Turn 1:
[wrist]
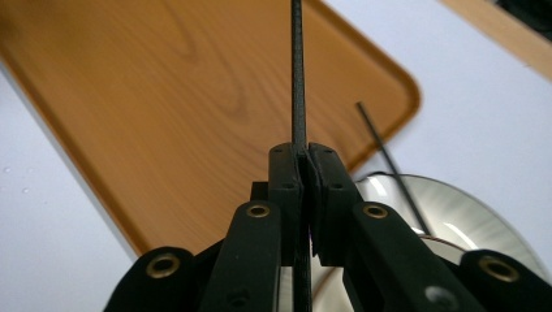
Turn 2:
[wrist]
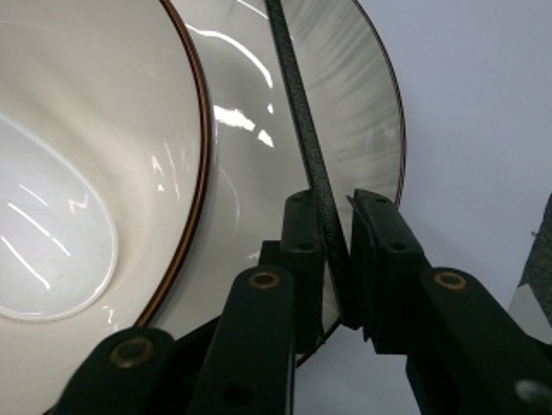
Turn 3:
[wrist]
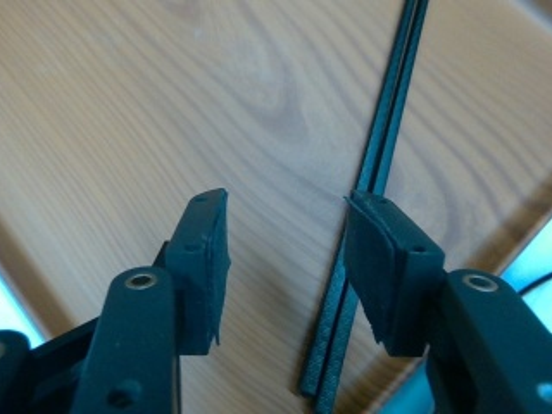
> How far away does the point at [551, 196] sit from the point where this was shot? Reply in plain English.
0.162 m, roughly.
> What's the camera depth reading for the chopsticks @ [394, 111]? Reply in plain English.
About 0.165 m from the camera.
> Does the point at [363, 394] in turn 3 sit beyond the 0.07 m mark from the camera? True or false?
True.
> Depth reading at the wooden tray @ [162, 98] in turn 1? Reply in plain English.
The camera is 0.232 m from the wooden tray @ [162, 98] in turn 1.
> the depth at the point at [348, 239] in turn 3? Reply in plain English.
0.101 m.
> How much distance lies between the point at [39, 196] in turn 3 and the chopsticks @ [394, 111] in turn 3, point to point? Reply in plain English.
Approximately 0.149 m.
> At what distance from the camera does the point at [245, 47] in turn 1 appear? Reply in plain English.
Approximately 0.261 m.
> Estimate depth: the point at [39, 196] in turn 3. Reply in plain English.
Depth: 0.138 m.
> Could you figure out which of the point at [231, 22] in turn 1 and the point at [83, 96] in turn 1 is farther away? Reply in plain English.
The point at [231, 22] in turn 1, by depth.
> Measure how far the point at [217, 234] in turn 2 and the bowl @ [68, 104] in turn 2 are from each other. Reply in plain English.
That's roughly 0.063 m.
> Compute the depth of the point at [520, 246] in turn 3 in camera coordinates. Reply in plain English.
Estimated at 0.151 m.
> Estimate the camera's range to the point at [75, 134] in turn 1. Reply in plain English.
Roughly 0.212 m.
